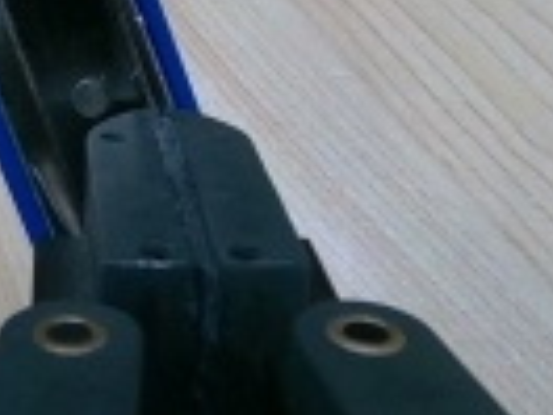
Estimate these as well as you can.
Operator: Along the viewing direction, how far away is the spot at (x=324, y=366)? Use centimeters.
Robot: It's roughly 7.1 cm from the lens.
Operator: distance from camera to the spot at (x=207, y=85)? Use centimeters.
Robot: That's 22.9 cm.
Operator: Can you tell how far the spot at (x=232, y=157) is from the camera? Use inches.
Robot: It's about 4.1 in away.
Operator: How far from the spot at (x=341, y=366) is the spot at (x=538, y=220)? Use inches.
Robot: Close to 5.4 in.
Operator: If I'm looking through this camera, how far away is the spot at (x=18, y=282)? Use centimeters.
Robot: The camera is 19.7 cm from the spot at (x=18, y=282).
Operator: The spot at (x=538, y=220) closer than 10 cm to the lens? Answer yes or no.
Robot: no
